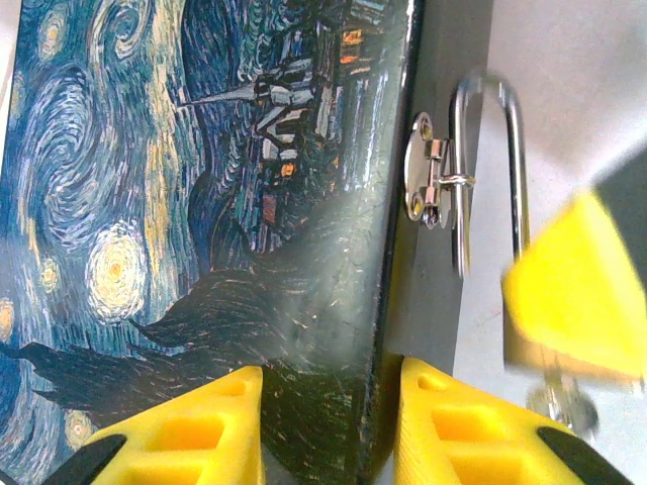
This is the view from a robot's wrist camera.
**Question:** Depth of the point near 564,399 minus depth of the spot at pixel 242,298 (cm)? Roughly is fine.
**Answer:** 3 cm

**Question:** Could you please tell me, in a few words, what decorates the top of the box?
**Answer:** A swirling, starry night-sky painting

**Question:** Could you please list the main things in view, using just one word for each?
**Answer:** Box, latch, gripper

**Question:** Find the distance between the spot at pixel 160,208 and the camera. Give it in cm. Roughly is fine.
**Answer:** 11 cm

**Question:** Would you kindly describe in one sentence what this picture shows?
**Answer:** A yellow gripper is at the edge of a dark box printed with a swirling night-sky painting, with a silver metal latch and a U-shaped metal loop on its side and a blurry yellow and black object at the right.

